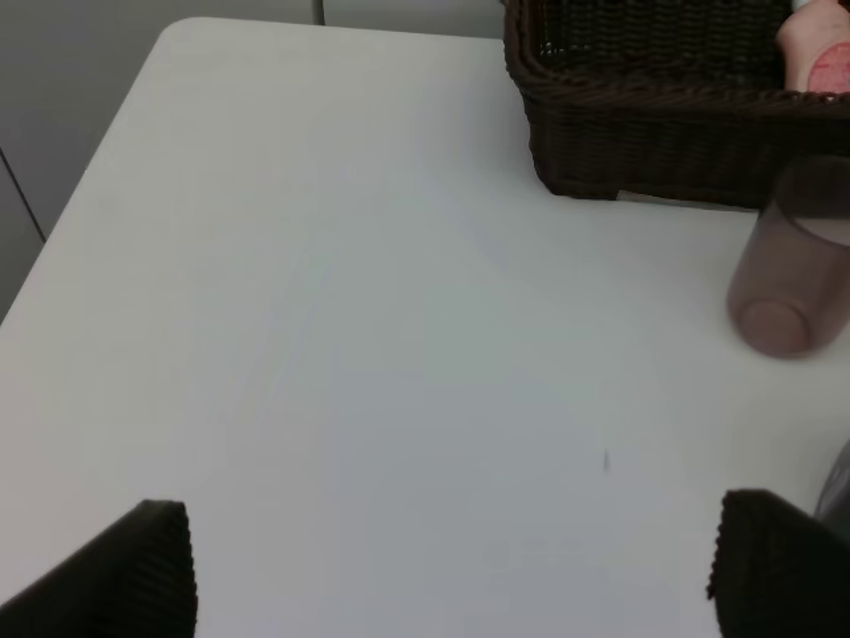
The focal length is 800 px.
[request] How far is the dark basket @ (x=656, y=99) in front of your fingers, counting only the direction they point? No need to be exact.
[reply] 14 inches
[request] Looking at the image, does the dark basket @ (x=656, y=99) sit to the right of the end effector?
[reply] yep
[request] Compute the distance along the gripper's forward axis from the finger tips to the cup @ (x=789, y=289). No need to be exact.
[reply] 11 inches
[request] Which direction and how far sideways to align the fingertips with the cup @ (x=789, y=289)? No need to be exact.
[reply] 7 inches right
